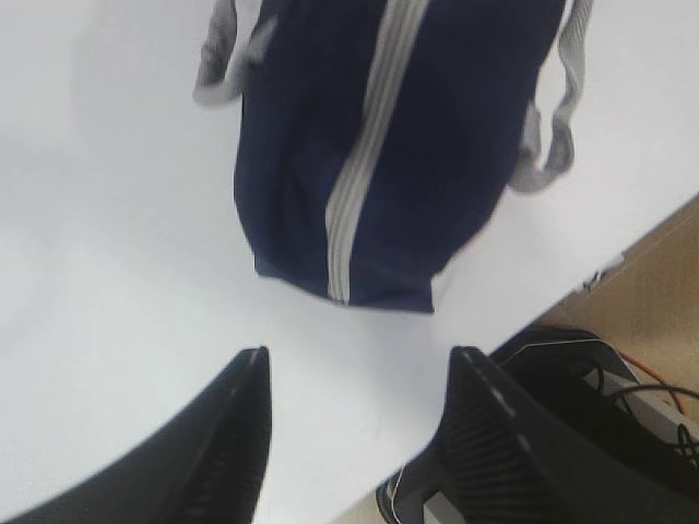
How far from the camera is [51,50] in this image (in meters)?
0.43

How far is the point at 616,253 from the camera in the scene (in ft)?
1.36

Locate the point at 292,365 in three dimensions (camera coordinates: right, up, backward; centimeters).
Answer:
(-4.2, -8.9, -39.4)

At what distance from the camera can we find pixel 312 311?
1.314ft

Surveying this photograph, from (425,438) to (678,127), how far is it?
1.032 feet

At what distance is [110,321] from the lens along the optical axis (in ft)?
1.30

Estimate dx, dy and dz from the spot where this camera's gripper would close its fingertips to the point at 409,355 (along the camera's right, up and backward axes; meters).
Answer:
(0.042, -0.051, -0.277)

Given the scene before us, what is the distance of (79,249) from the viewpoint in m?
0.41

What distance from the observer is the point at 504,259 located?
411mm

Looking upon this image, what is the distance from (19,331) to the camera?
39.5 cm

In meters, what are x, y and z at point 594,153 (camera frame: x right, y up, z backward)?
(0.193, 0.072, -0.426)

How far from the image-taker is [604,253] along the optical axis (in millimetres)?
413

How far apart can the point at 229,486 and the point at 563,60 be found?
42.4cm

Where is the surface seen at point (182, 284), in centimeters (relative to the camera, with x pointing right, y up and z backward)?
(-12.5, -3.0, -40.2)

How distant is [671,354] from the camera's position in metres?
1.34

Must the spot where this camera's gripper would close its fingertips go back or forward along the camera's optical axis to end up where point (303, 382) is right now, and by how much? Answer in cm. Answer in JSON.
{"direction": "forward", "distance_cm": 27.1}

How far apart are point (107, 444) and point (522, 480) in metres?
0.38

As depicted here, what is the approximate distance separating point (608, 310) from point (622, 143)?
3.405ft

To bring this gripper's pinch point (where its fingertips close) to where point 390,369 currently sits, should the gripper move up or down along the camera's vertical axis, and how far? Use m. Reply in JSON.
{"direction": "down", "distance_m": 0.060}

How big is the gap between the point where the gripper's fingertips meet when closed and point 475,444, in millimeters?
31

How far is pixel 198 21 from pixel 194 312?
0.23m

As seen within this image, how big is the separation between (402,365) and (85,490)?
341mm
